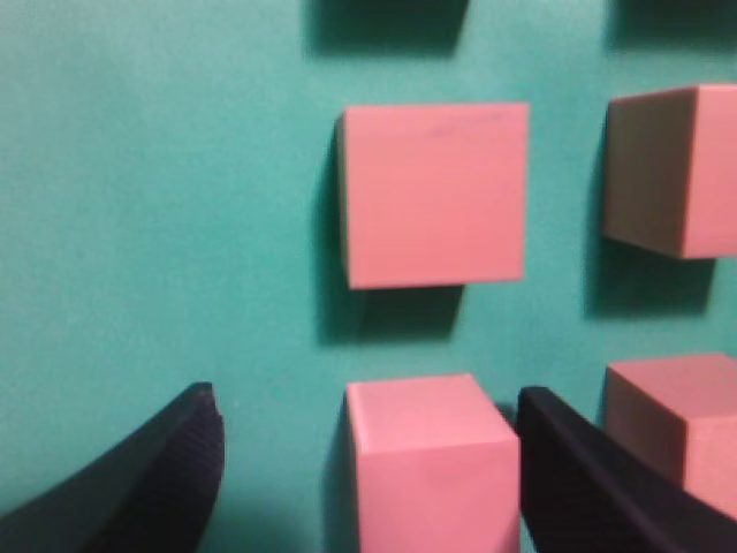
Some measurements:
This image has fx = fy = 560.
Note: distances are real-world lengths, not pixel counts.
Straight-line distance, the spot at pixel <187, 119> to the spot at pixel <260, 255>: 3 cm.
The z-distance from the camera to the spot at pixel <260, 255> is 12 cm.
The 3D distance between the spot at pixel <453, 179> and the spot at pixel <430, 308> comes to 4 cm.
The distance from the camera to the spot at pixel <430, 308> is 13 cm.
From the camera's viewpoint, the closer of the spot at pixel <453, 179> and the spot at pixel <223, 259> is the spot at pixel <453, 179>.
